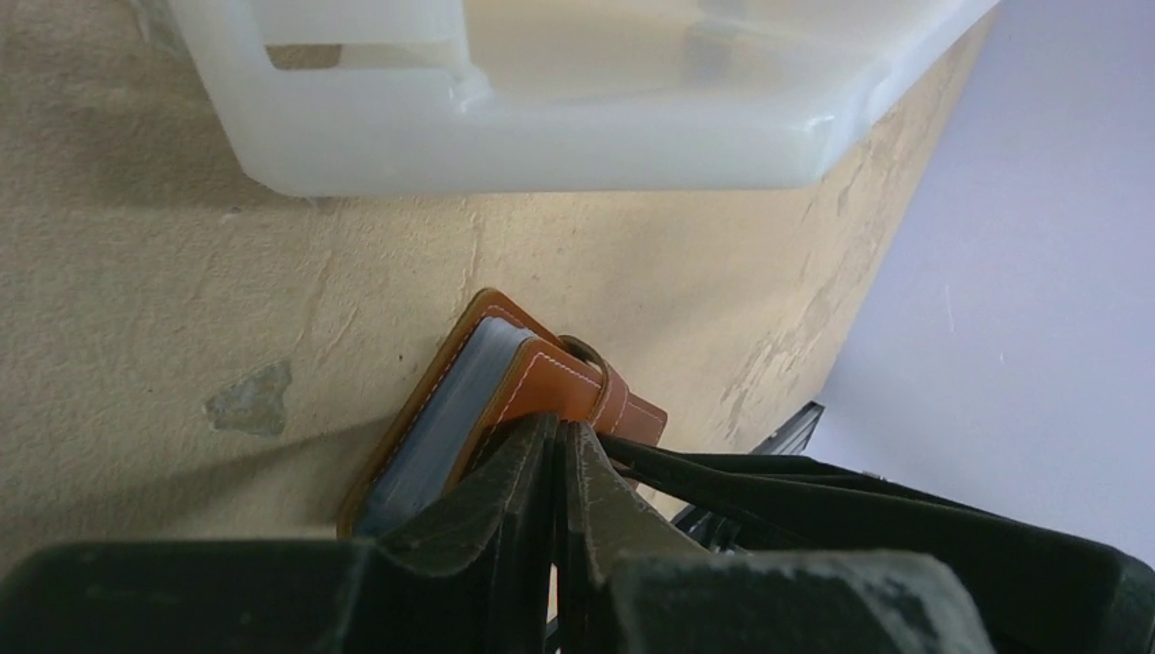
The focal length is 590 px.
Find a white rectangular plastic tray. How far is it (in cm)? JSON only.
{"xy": [545, 123], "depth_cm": 6.3}
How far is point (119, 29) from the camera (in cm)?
7.4
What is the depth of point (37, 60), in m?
0.070
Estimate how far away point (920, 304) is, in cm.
75.3
